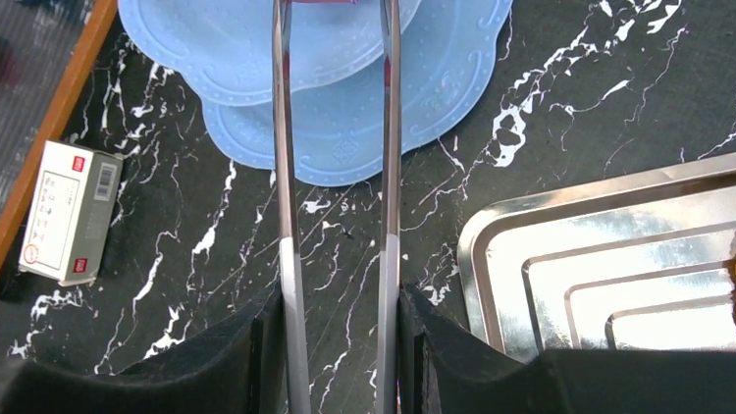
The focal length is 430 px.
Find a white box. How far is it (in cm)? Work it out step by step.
Pixel: (78, 177)
Edges: (55, 279), (85, 149)
Size in the image = √((85 - 55)² + (279 - 149)²) = 133 px
Real size ≈ 11.2 cm
Distance = focal length × real size / size in the image = 430 × 11.2 / 133 = 36.2 cm
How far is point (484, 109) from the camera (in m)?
0.299
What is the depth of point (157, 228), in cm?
37.0
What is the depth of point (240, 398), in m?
0.080
